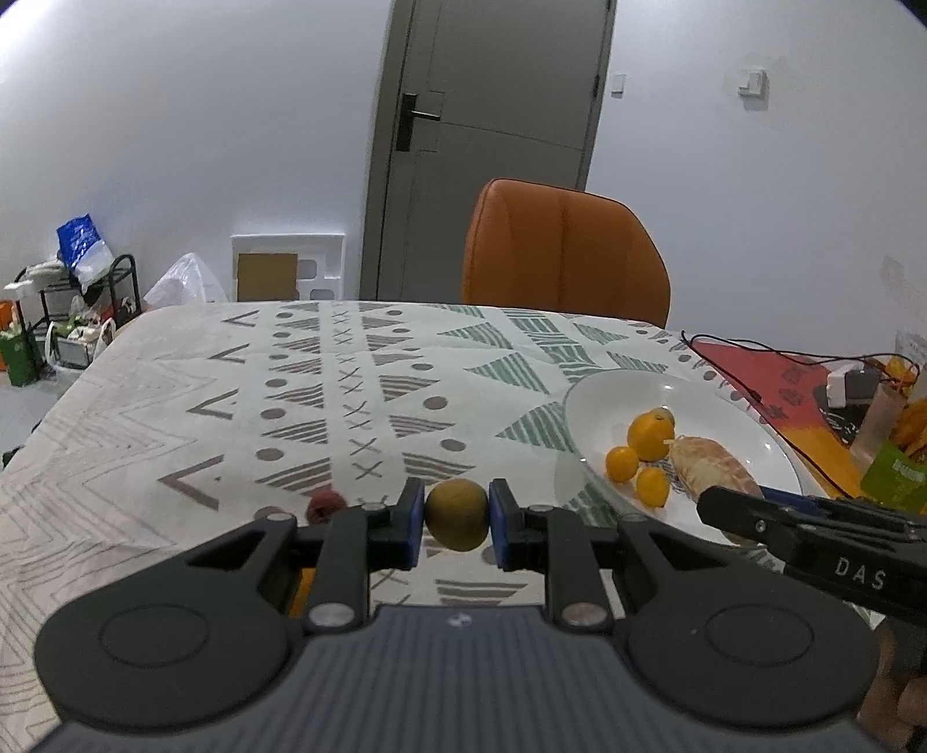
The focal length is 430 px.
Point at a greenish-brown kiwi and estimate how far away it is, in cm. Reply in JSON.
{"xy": [456, 514], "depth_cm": 12.8}
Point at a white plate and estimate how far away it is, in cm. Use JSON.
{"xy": [615, 394], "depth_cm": 34.7}
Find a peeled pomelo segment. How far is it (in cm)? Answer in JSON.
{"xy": [716, 472], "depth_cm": 18.6}
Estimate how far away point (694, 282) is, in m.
1.109
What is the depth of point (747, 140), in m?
0.813
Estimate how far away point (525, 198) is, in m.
0.752
